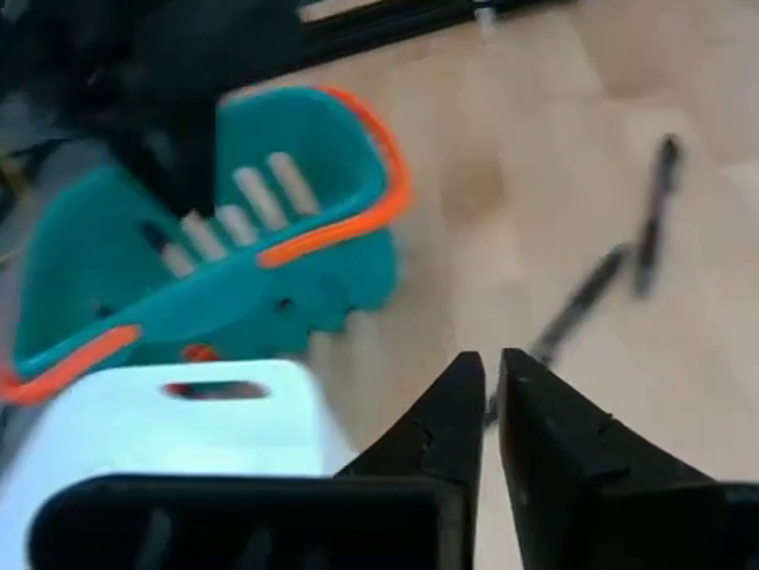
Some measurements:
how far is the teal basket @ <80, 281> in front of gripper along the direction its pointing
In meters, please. 0.217
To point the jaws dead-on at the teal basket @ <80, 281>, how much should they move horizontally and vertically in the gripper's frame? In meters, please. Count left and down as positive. (0.242, 0.059)
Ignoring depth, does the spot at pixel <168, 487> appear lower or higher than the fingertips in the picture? lower
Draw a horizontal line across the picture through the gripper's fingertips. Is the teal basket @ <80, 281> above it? yes
